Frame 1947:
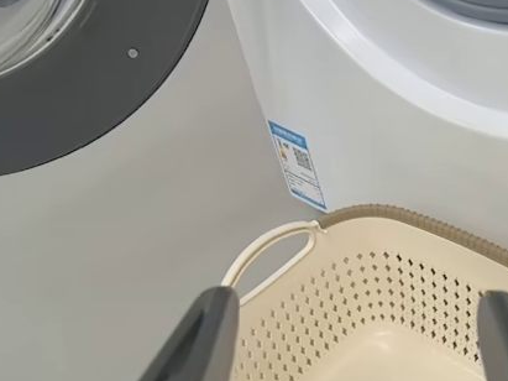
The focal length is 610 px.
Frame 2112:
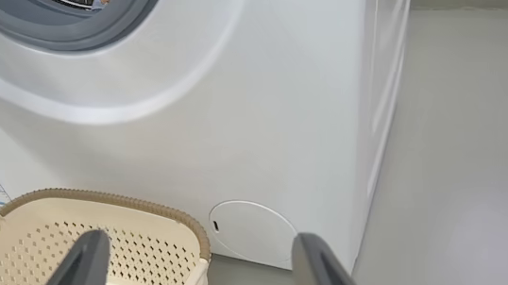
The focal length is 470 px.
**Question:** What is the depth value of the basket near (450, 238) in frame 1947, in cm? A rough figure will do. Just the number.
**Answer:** 46

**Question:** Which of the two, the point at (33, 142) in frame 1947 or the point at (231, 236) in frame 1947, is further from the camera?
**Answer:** point at (231, 236) in frame 1947

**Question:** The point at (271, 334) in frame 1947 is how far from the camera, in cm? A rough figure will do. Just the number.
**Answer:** 51

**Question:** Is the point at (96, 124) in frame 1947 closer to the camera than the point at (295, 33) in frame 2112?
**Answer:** no

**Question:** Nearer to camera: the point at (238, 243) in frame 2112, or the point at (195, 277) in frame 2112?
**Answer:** point at (195, 277) in frame 2112

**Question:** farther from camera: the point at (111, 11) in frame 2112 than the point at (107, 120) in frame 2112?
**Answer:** no

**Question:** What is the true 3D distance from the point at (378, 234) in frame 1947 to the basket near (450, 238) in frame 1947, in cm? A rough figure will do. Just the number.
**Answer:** 7

